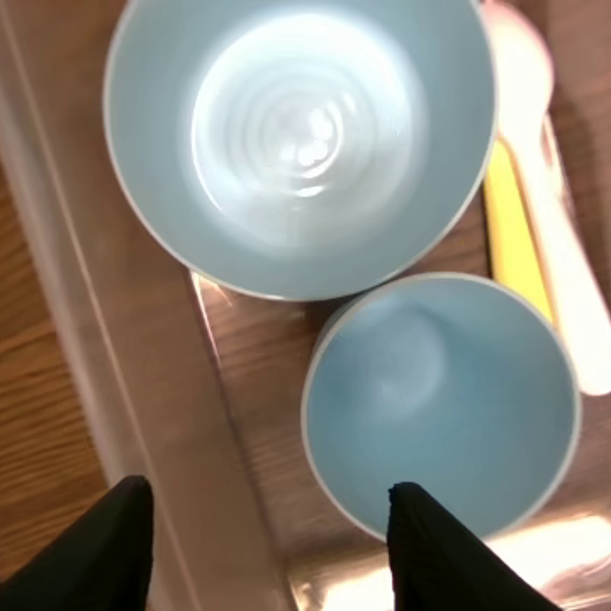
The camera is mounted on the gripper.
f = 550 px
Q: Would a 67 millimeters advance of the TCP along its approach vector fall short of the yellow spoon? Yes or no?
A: yes
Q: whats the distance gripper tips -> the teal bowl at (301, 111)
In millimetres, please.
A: 163 millimeters
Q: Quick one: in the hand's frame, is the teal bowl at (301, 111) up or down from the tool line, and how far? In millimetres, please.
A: up: 46 millimeters
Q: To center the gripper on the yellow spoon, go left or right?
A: right
